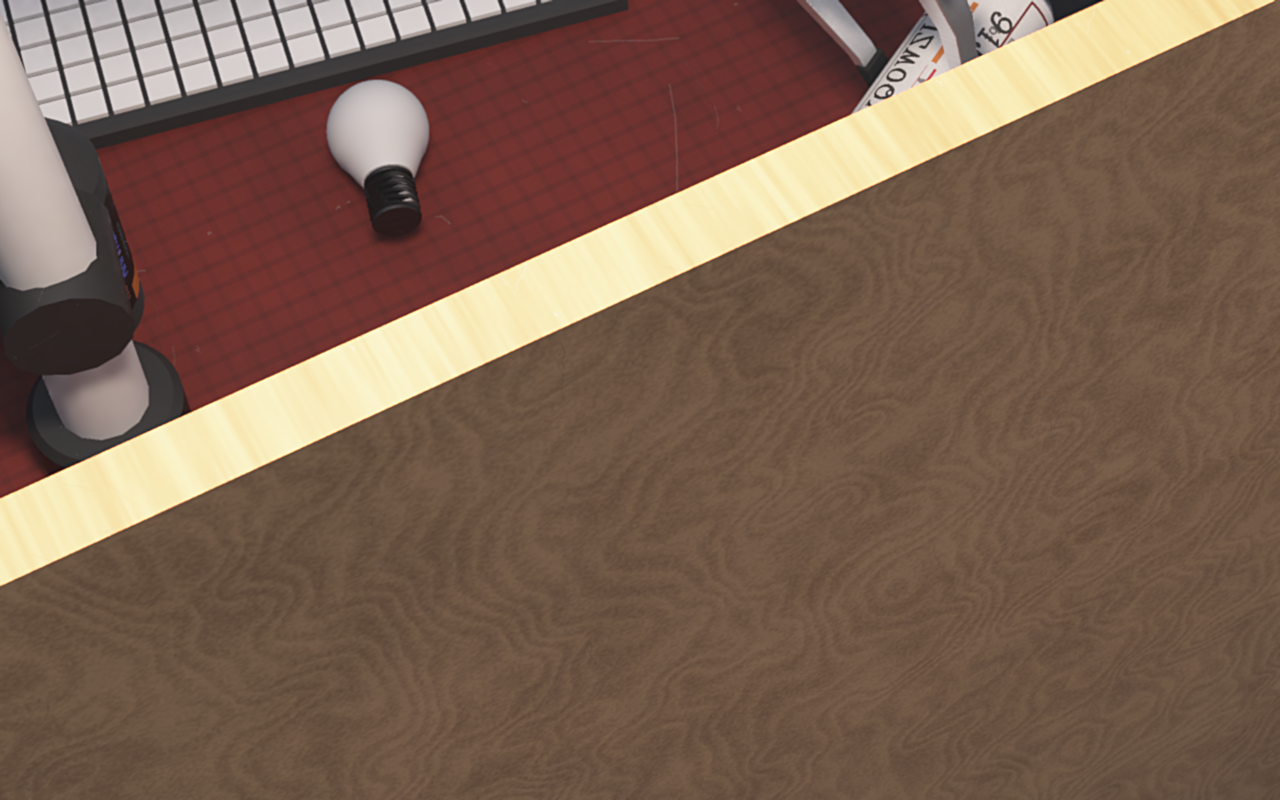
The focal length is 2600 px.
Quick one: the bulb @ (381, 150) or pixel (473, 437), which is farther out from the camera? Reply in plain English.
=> For pixel (473, 437) versus the bulb @ (381, 150), the deeper object is the bulb @ (381, 150).
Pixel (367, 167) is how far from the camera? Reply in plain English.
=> The depth of pixel (367, 167) is 128cm.
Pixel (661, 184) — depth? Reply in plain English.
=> Judging by eye, pixel (661, 184) is 132cm from the camera.
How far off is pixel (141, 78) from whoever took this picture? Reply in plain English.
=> Along the camera's viewing axis, pixel (141, 78) is 134cm out.
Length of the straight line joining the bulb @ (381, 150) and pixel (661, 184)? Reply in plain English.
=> The distance from the bulb @ (381, 150) to pixel (661, 184) is 14cm.
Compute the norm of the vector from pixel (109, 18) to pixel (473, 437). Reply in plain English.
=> Taking depth into account, pixel (109, 18) and pixel (473, 437) are 82cm apart.
